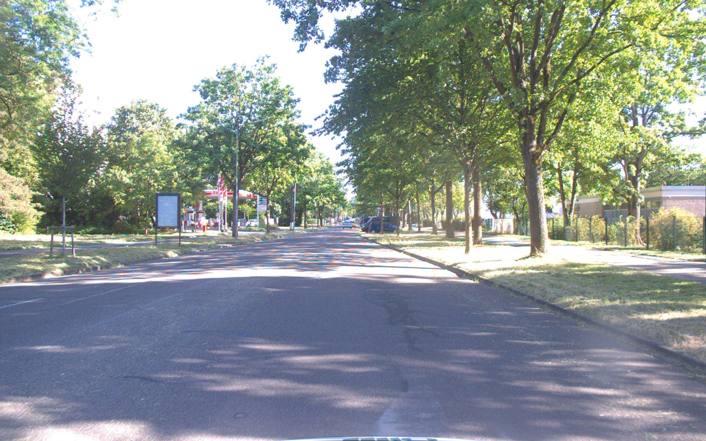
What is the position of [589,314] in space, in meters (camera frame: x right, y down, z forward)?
(3.76, 1.52, 9.69)

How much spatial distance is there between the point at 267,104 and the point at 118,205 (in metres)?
26.5

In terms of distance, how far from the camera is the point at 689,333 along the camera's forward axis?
7.51m

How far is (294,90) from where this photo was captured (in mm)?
47284

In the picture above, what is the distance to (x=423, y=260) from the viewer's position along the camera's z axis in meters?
23.8

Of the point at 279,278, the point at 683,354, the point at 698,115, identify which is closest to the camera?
the point at 683,354

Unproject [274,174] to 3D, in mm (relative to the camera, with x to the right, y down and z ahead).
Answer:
(-7822, -3723, 54778)

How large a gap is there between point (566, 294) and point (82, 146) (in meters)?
17.9

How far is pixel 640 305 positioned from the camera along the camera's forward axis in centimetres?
966

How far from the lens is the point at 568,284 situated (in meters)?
13.2

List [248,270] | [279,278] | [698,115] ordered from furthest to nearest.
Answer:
[698,115] → [248,270] → [279,278]

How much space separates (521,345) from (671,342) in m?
1.83

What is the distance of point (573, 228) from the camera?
41.3m

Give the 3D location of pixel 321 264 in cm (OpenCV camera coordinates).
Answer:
(-128, 156, 2030)

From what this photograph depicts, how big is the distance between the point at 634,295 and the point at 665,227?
19.3 meters

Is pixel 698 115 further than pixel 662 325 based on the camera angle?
Yes

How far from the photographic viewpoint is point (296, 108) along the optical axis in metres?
47.2

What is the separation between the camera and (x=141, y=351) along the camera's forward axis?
22.2ft

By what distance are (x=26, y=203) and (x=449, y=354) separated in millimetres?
38898

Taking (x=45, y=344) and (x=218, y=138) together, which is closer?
(x=45, y=344)

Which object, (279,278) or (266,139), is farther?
(266,139)

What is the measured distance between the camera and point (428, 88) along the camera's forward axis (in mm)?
23492

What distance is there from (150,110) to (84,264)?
146 feet
